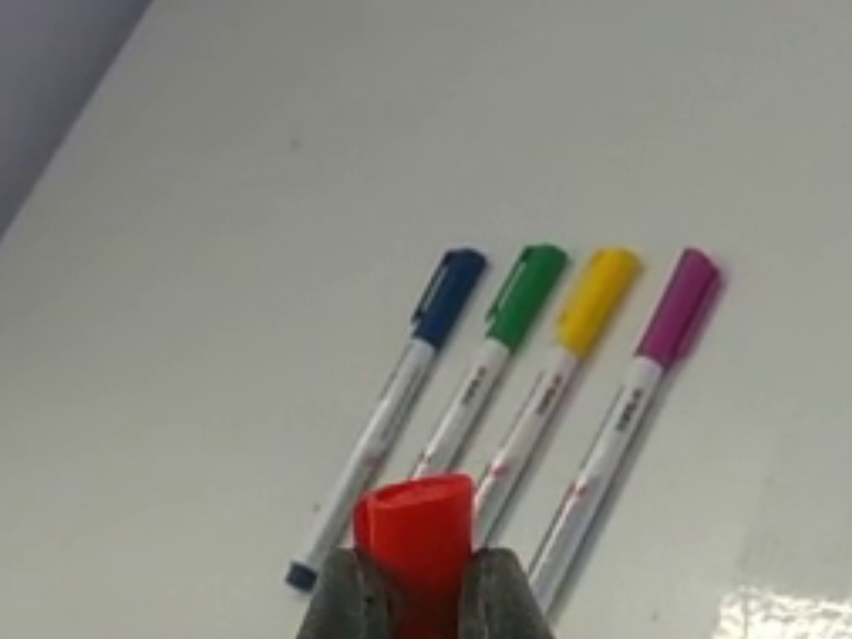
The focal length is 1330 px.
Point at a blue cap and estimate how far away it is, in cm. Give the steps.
Location: (459, 270)
Endpoints: (422, 338), (471, 249)
Size in the image = √((471 - 422)² + (338 - 249)²) = 102 px
Physical size ≈ 3.8 cm
Depth = focal length × physical size / size in the image = 1330 × 3.8 / 102 = 49.5 cm
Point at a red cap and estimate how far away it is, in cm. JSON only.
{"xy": [412, 526], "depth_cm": 13.9}
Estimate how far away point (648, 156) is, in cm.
47.1
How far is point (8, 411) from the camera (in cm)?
65.0
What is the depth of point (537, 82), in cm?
53.6
